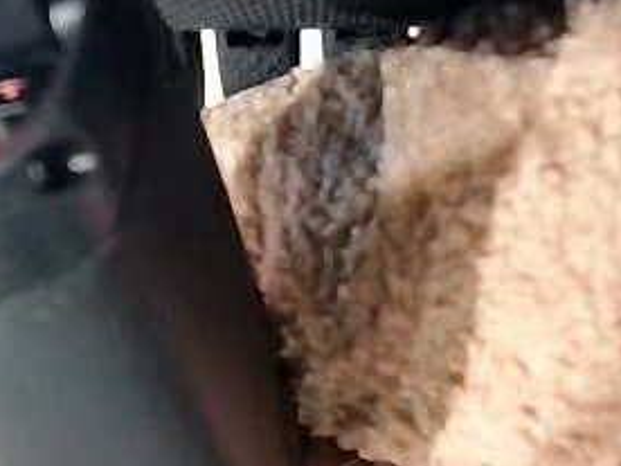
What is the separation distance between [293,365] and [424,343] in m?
0.02

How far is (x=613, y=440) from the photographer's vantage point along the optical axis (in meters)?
0.07

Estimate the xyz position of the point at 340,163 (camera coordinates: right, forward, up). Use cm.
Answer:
(0.3, 7.8, 0.8)

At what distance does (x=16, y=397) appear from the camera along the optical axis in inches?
2.23

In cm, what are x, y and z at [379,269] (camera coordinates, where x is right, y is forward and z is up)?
(0.7, 7.5, -0.4)

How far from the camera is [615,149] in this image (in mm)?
64

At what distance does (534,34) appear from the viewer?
2.67 inches

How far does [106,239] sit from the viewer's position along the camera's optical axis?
52 millimetres

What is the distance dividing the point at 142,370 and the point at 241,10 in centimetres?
3.8

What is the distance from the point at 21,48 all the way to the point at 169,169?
0.01 metres

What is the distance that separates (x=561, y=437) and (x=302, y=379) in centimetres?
2.8

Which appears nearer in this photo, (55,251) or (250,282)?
(55,251)

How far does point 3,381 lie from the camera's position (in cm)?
5.6

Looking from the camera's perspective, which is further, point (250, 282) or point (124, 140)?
point (250, 282)

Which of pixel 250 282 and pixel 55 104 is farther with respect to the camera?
pixel 250 282

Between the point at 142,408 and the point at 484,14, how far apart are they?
5.1cm

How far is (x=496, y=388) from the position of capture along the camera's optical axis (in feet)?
0.23

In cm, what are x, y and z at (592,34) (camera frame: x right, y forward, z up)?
(2.7, 6.6, 1.9)

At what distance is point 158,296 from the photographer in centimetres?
5.7

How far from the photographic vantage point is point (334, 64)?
0.259ft
